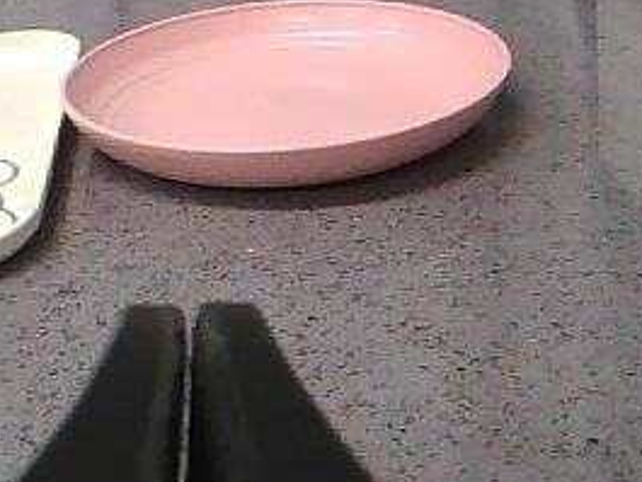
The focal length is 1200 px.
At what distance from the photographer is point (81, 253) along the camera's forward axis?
1.436 ft

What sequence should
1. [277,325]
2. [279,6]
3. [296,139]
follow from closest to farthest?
1. [277,325]
2. [296,139]
3. [279,6]

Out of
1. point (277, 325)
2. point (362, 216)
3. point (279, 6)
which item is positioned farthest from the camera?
point (279, 6)

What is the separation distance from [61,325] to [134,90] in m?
0.191

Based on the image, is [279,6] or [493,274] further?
[279,6]

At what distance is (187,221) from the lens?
1.502 feet

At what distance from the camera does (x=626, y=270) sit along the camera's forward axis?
0.413m

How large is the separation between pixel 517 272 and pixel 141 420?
12.92 inches

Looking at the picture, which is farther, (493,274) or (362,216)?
(362,216)

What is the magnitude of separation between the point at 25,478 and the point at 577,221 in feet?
1.235

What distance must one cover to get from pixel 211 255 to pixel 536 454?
0.147 metres

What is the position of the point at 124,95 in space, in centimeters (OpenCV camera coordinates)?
(-9.1, -6.7, 55.4)

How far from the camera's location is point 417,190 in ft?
1.549

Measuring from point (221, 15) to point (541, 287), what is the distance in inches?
10.66

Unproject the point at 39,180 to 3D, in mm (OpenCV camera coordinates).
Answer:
(-109, -23, 461)

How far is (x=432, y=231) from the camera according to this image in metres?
0.441

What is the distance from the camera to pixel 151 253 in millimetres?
435

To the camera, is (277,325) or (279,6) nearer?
(277,325)

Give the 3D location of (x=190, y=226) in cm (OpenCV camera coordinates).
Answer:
(-4.9, -0.5, 45.4)

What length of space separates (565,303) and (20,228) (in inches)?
7.33

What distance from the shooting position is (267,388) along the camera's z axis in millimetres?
100

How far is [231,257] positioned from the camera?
43.1 centimetres

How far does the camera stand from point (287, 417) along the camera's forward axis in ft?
0.315
